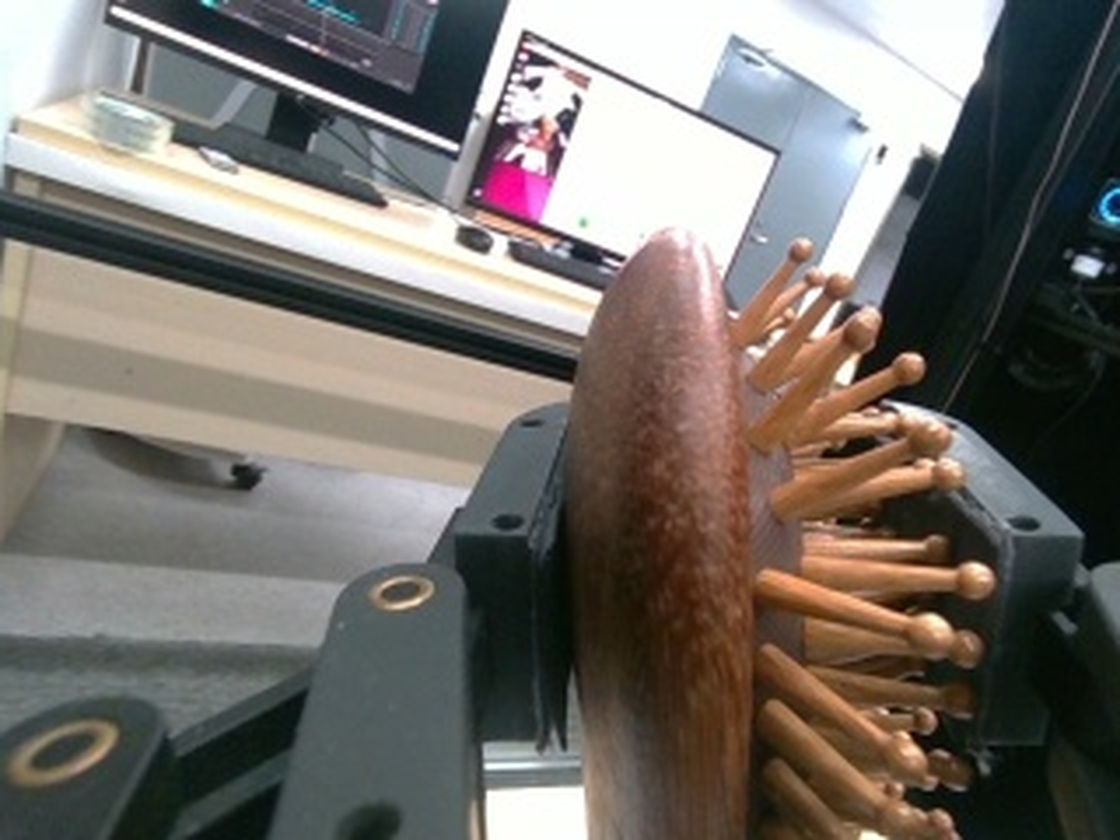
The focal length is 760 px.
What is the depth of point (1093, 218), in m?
1.271
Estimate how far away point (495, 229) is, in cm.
157.9
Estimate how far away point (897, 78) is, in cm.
474.1
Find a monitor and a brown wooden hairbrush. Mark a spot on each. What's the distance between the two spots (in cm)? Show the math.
Monitor: at (607, 166), depth ≈ 160.1 cm
Brown wooden hairbrush: at (810, 764), depth ≈ 7.9 cm
Gap in the image plane ≈ 58.4 cm
Depth gap = 160.1 − 7.9 = 152.2 cm
Distance = √(gap in the image plane² + depth gap²) = √(58.4² + 152.2²) = 163.0 cm
